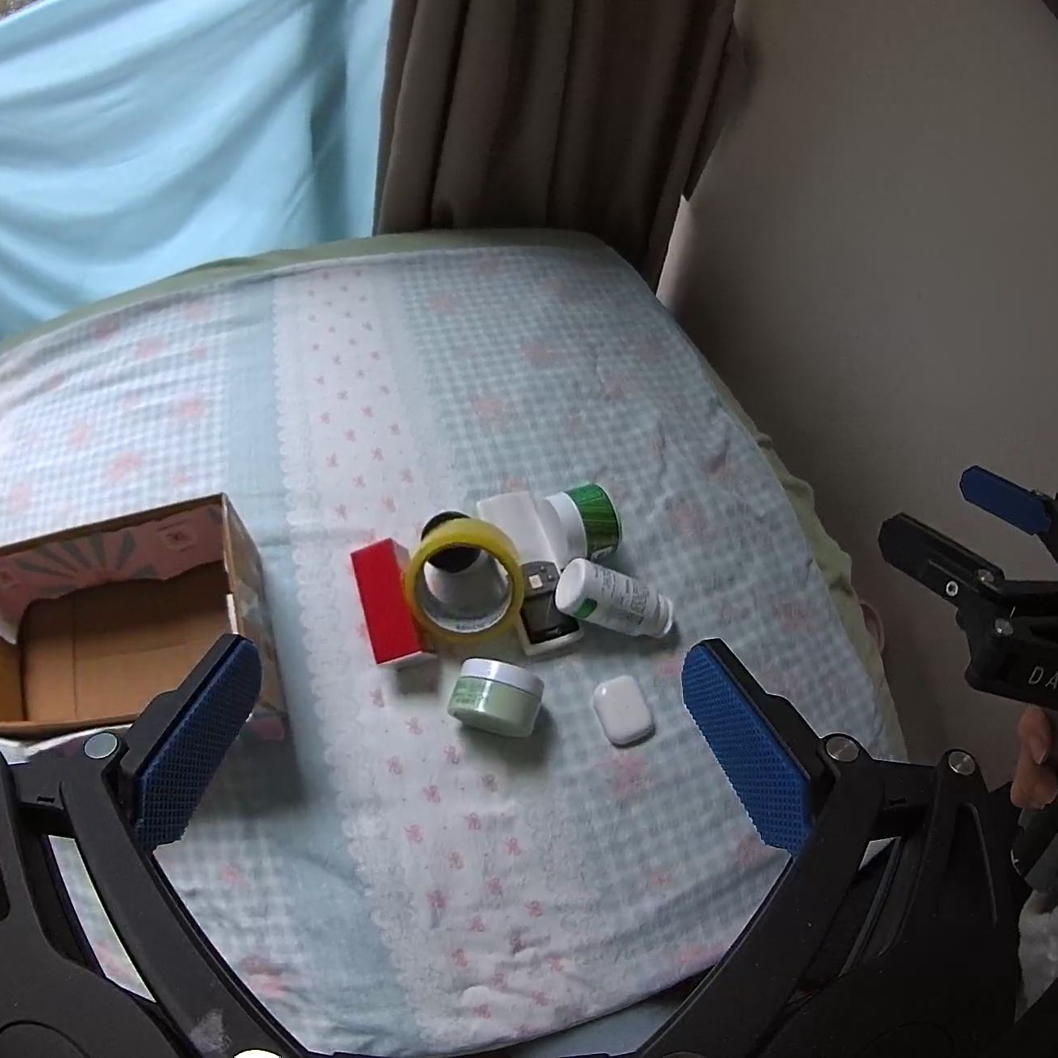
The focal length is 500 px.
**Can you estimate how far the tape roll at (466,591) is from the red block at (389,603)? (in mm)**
81 millimetres

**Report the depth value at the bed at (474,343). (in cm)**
62.7 centimetres

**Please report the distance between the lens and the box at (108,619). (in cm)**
39.0 centimetres

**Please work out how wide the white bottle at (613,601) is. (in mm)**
49 millimetres

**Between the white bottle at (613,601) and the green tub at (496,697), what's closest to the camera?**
the green tub

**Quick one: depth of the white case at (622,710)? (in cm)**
39.1 centimetres

